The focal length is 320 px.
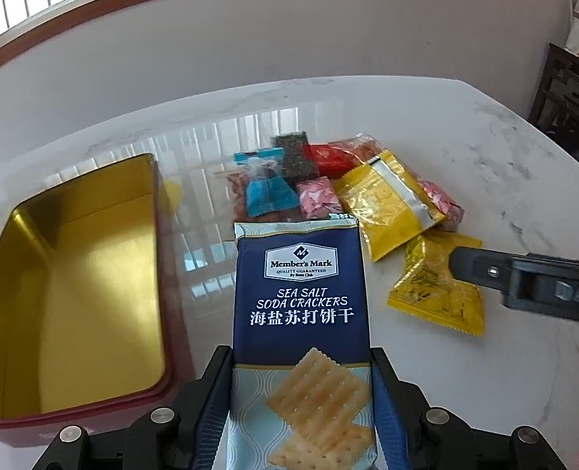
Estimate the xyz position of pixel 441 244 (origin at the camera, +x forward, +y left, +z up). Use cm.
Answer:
(22.7, -11.7, -0.5)

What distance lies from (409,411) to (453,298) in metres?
0.149

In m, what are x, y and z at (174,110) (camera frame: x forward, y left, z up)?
(0.494, 0.195, 0.214)

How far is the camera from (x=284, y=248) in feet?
0.445

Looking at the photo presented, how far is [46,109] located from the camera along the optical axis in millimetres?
824

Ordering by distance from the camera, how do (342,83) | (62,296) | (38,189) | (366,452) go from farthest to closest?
(342,83) → (38,189) → (62,296) → (366,452)

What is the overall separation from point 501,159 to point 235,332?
16.97 inches

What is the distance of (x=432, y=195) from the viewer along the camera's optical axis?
259 mm

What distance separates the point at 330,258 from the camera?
13.1cm

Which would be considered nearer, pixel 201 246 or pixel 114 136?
pixel 201 246

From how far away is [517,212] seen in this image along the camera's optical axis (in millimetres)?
289

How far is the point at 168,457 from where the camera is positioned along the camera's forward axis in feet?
0.195

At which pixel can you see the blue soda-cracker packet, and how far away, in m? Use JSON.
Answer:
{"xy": [301, 334], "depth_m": 0.113}

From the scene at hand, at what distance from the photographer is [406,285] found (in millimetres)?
207

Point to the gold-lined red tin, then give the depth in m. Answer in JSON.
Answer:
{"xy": [79, 292], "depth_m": 0.232}

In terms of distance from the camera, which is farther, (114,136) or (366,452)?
(114,136)

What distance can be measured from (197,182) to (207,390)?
0.908 ft

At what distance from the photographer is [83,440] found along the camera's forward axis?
5.7cm

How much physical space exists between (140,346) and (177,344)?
0.164 feet
